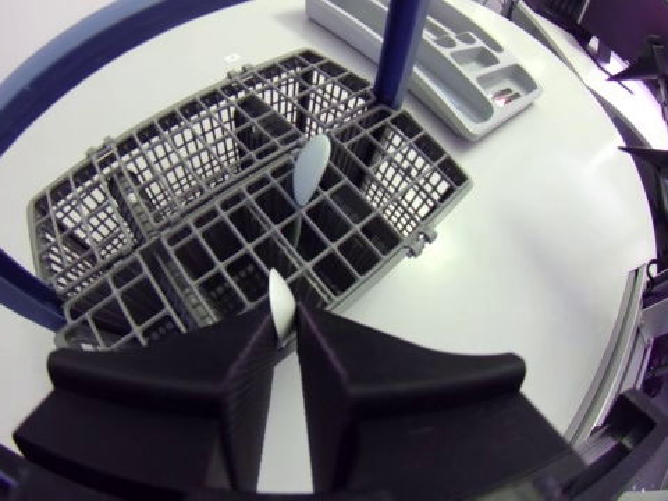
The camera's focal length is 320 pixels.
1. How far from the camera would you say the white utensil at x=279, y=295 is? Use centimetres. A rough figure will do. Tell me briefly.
About 10 centimetres.
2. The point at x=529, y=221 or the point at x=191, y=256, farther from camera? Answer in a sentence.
The point at x=529, y=221 sits farther back.
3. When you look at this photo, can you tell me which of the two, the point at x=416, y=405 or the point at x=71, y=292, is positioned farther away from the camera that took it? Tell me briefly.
the point at x=71, y=292
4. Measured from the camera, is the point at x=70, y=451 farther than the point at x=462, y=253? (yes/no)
No.
